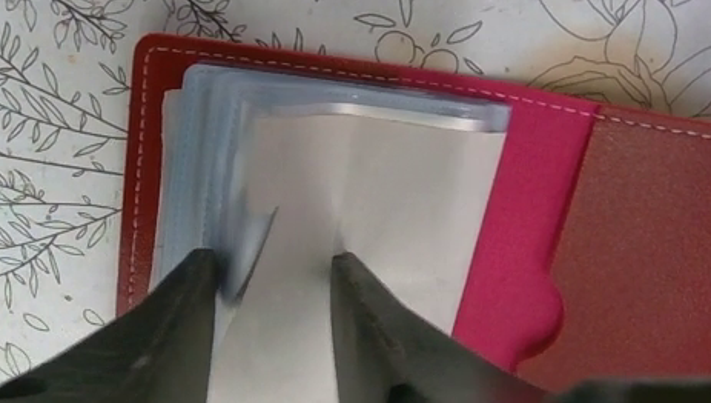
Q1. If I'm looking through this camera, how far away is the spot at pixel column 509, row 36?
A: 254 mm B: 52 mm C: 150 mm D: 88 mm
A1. C

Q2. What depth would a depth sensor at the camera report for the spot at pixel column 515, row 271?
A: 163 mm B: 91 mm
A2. A

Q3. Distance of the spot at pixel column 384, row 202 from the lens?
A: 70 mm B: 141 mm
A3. B

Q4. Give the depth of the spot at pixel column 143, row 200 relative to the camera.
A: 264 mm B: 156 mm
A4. B

